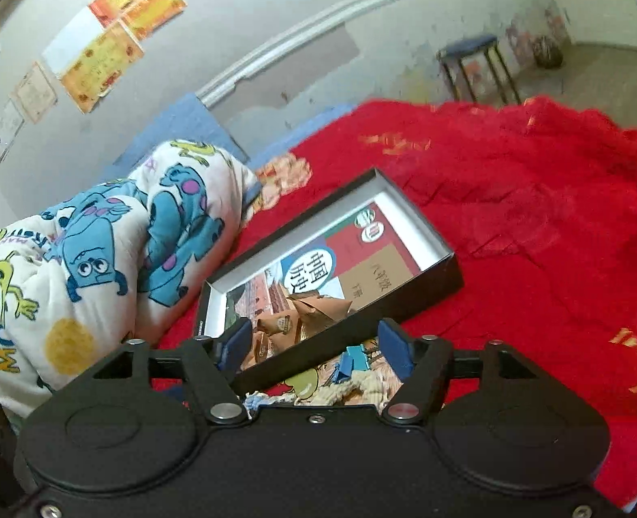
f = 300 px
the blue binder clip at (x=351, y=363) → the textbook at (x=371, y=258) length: 13.1 cm
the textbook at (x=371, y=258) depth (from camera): 33.4 cm
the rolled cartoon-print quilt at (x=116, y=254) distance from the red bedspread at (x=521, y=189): 59.0 cm
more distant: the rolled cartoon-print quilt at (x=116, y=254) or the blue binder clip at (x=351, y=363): the rolled cartoon-print quilt
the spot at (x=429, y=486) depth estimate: 3.6 cm
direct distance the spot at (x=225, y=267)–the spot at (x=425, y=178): 32.3 cm
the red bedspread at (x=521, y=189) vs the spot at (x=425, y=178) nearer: the red bedspread at (x=521, y=189)
